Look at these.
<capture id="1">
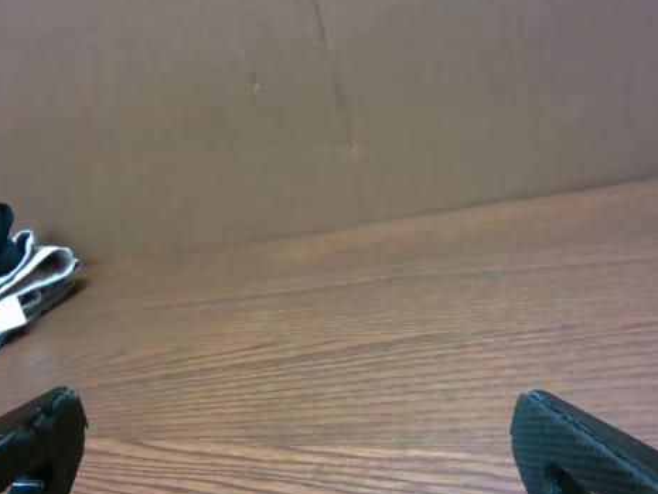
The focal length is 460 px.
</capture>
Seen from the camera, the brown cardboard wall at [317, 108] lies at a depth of 581 mm.
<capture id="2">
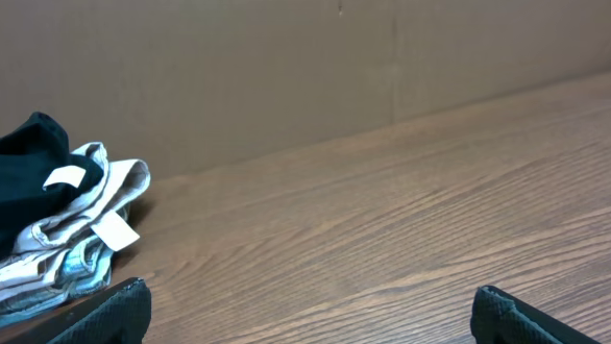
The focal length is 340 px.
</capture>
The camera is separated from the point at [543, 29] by 691 mm.
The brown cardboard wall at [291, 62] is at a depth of 570 mm.
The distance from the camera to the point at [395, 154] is 557 mm.
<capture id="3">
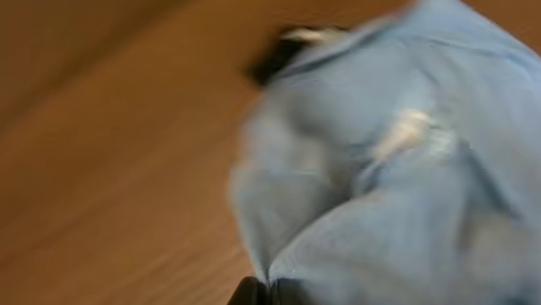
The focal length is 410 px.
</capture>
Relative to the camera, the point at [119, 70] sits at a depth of 453 mm.
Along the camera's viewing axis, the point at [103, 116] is 438 mm out.
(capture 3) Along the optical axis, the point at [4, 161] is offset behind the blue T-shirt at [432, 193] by 167 mm.
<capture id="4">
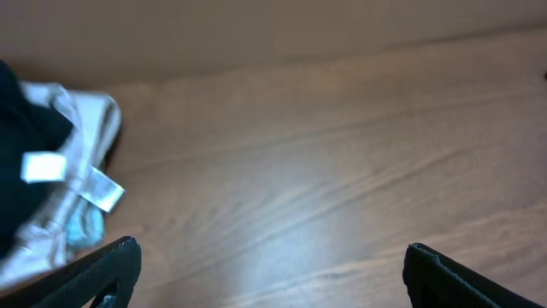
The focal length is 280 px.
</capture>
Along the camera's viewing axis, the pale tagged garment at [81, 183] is 330 mm out.
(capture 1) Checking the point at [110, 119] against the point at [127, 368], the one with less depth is the point at [127, 368].
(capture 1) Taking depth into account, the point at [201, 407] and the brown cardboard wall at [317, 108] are 379 mm apart.
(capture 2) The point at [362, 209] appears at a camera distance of 435 mm.
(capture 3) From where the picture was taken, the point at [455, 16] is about 348 mm away.
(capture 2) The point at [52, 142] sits 403 mm from the camera.
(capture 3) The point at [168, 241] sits 366 mm from the camera.
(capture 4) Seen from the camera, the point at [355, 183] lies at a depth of 441 mm.
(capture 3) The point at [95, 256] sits 384 mm from the camera.
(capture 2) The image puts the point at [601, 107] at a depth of 605 mm.
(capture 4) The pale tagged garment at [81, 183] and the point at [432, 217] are 492 mm apart.
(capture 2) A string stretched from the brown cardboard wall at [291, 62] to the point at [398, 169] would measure 251 mm.
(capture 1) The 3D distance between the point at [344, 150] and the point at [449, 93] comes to 144 mm.
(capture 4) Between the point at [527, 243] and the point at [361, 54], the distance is 432 mm.
